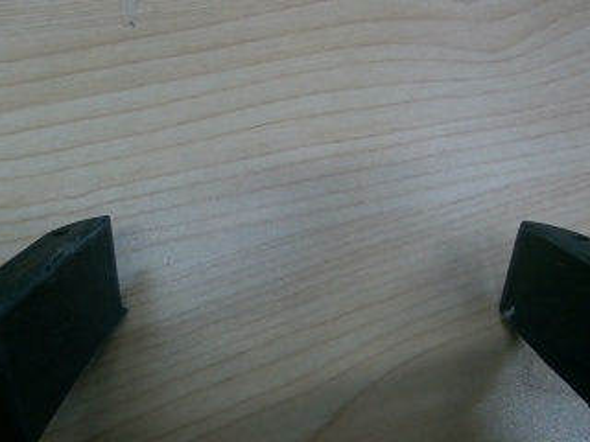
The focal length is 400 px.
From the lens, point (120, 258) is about 0.103 meters away.
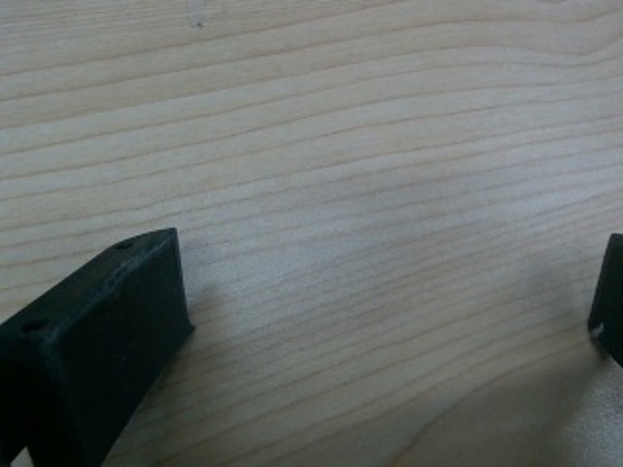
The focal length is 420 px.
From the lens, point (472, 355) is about 0.095 meters away.
